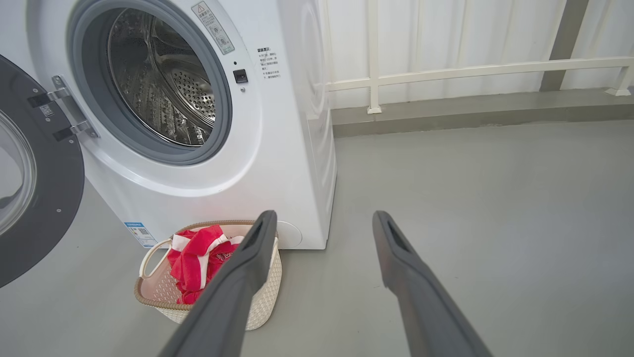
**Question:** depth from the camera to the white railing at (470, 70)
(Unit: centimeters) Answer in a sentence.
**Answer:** The range from the camera to the white railing at (470, 70) is 118 cm.

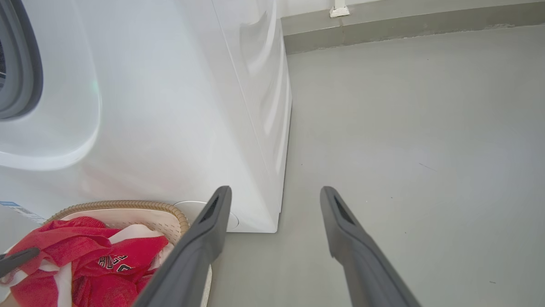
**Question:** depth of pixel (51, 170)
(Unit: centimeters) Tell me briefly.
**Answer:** The range from the camera to pixel (51, 170) is 31 cm.

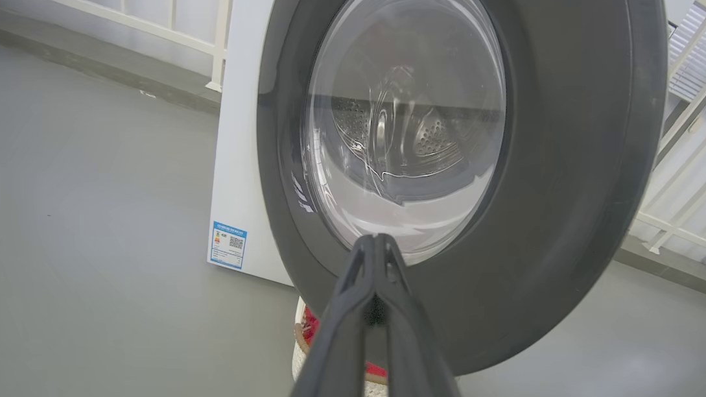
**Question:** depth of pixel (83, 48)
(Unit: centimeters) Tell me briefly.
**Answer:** The range from the camera to pixel (83, 48) is 129 cm.

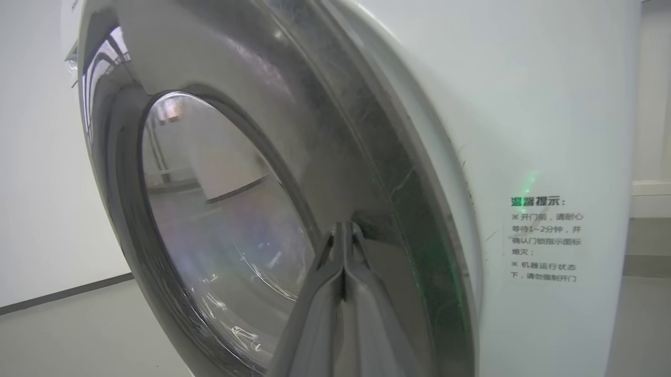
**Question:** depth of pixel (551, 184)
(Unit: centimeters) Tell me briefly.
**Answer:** The range from the camera to pixel (551, 184) is 11 cm.

